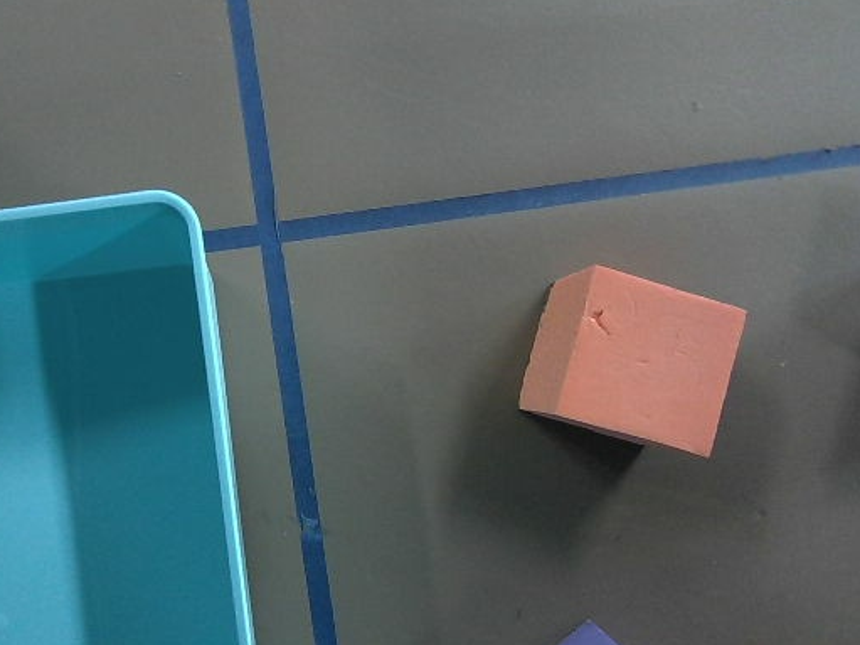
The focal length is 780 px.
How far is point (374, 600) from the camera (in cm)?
35.8
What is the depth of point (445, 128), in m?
0.367
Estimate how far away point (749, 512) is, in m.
0.364
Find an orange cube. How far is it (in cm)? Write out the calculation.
Position in the image: (631, 362)
Endpoints: (539, 331), (726, 385)
Size in the image = √((726 - 539)² + (385 - 331)²) = 195 px
Actual size ≈ 7.8 cm
Distance from the camera = focal length × actual size / size in the image = 780 × 7.8 / 195 = 31.2 cm
